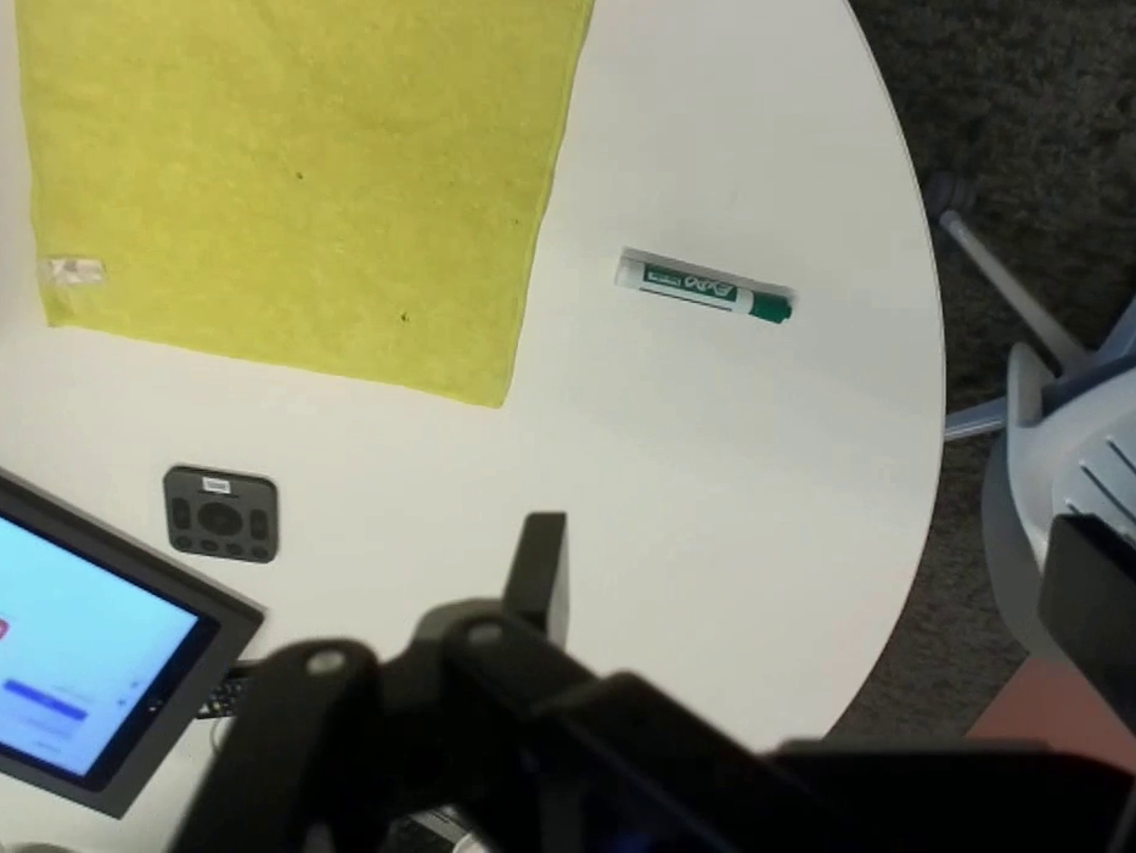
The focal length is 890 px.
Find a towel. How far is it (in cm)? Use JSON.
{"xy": [284, 185], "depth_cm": 56.1}
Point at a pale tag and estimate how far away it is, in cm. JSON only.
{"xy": [77, 270], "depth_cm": 59.1}
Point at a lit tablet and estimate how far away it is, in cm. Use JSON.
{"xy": [55, 609], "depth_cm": 69.8}
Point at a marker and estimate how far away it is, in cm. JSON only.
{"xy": [704, 288], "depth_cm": 58.4}
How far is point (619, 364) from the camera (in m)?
0.630
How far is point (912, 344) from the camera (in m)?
0.620
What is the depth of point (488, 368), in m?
0.630
